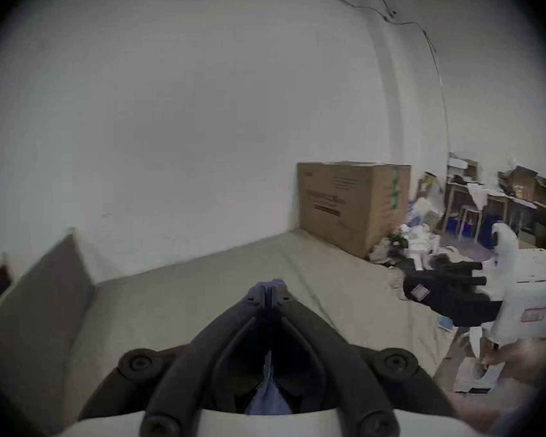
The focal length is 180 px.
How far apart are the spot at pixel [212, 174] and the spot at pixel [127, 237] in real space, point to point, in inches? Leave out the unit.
24.4

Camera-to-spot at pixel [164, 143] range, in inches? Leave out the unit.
31.9

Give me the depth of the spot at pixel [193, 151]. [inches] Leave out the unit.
35.5

